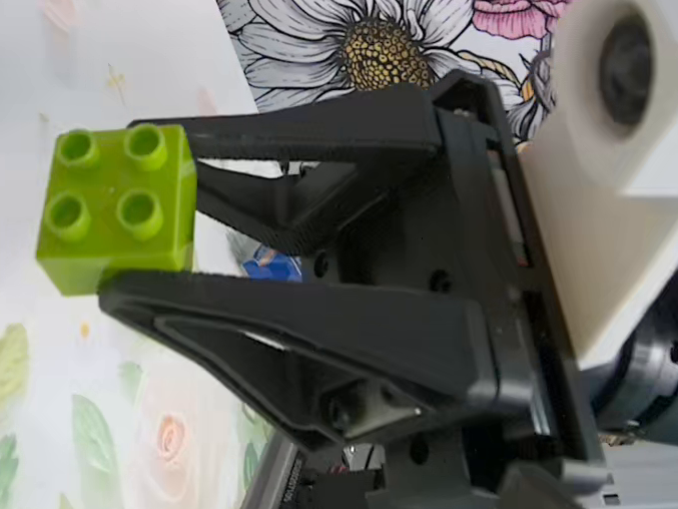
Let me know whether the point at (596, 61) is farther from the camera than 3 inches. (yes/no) Yes.
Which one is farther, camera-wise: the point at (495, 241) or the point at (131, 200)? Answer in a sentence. The point at (495, 241) sits farther back.
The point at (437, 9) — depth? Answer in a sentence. The point at (437, 9) sits about 28.0 inches away.
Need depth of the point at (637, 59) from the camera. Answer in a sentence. The camera is 4.8 inches from the point at (637, 59).
